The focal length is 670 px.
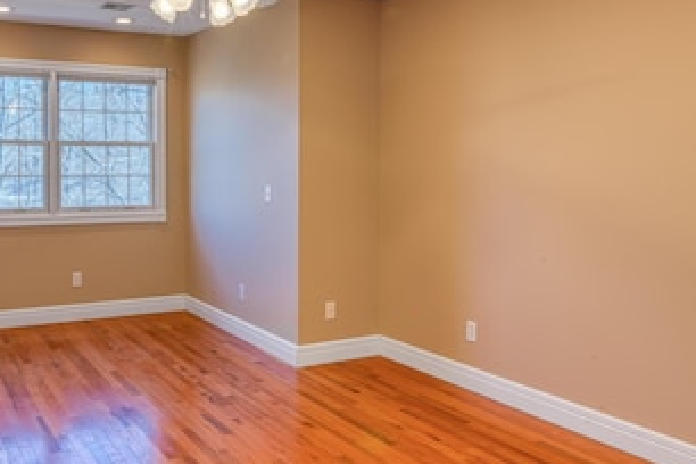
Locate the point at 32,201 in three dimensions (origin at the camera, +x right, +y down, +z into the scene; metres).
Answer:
(-2.75, -0.26, 5.45)

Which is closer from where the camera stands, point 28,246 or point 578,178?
point 578,178

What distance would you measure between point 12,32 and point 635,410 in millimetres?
5114

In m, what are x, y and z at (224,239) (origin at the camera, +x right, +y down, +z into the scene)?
(-1.07, 0.06, 5.57)

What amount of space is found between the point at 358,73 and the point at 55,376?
116 inches

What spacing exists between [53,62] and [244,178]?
2.01m

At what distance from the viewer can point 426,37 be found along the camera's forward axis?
4.53 m

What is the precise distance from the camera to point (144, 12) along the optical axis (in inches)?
196

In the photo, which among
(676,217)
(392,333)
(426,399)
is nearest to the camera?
(676,217)

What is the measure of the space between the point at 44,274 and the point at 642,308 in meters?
4.46

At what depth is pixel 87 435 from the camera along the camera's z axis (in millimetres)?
3382

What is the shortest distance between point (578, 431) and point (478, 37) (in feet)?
7.47

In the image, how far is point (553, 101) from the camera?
3823mm

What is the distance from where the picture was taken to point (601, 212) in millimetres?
3642

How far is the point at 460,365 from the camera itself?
4491 mm

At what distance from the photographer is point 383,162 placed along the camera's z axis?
4.94m

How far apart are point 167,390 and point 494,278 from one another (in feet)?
6.89

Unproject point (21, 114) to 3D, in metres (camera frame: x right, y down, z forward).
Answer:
(-2.82, -1.01, 5.34)

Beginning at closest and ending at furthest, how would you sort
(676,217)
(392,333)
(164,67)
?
(676,217), (392,333), (164,67)

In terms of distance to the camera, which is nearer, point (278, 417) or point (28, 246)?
point (278, 417)

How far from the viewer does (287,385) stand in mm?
4314

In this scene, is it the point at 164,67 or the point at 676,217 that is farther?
the point at 164,67

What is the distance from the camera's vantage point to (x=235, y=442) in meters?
3.42
